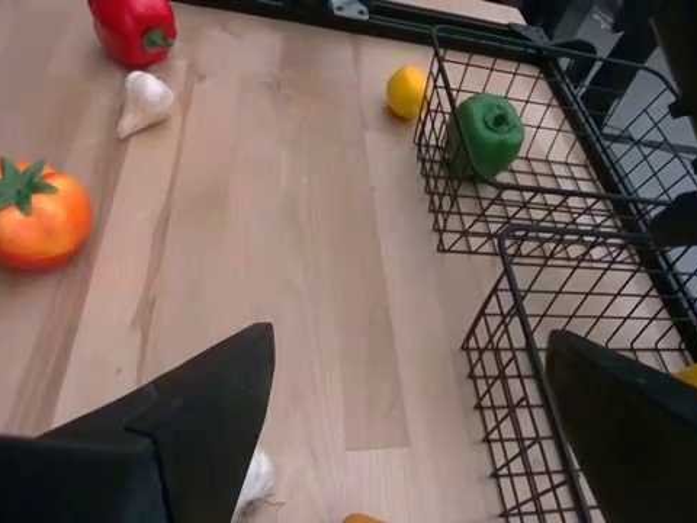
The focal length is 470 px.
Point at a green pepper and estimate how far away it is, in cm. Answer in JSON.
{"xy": [487, 116], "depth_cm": 47.6}
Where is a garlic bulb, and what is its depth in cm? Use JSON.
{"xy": [147, 93], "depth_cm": 43.3}
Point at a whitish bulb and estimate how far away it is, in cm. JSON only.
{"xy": [260, 474], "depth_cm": 27.2}
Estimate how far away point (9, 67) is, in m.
0.46
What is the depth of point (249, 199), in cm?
43.6
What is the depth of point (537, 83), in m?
0.70
